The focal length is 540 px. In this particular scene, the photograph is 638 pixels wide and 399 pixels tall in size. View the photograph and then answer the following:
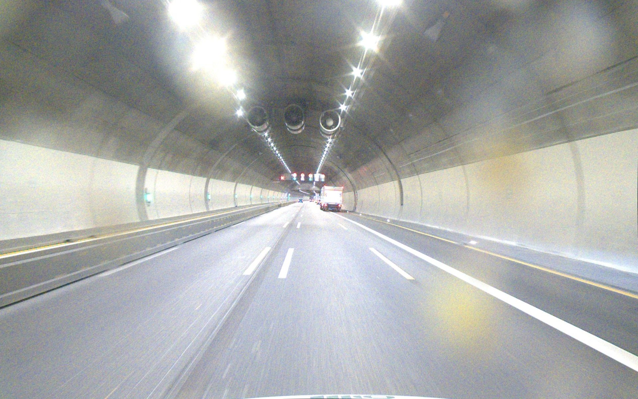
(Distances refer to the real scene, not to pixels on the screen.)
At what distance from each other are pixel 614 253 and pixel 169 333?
1068 cm

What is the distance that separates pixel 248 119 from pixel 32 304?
2997cm

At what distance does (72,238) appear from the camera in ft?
60.7

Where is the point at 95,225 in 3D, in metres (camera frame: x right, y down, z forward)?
(-10.04, 1.23, 23.51)

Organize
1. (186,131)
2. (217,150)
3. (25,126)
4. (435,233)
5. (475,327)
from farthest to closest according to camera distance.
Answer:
1. (217,150)
2. (186,131)
3. (435,233)
4. (25,126)
5. (475,327)

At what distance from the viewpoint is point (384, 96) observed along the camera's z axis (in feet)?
90.9

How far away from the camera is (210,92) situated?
2980 cm

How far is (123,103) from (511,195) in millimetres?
15996

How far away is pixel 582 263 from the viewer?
12806 millimetres

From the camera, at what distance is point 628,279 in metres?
10.2

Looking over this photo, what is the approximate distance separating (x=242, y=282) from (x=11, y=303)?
3.63m

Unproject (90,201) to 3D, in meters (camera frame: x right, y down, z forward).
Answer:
(-10.28, 0.22, 23.62)

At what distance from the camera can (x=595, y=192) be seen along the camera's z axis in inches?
537

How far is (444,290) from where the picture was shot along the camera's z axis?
918 cm

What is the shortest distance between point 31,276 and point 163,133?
23.3m

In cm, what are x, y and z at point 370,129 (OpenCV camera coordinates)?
(326, -456, 3816)

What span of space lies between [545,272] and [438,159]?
54.9 feet

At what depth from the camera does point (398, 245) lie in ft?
59.3

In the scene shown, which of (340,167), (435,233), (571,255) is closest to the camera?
(571,255)

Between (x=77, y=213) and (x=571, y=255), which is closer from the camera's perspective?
(x=571, y=255)

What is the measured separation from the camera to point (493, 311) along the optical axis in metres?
7.42

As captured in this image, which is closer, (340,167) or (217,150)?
(217,150)

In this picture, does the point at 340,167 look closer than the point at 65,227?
No
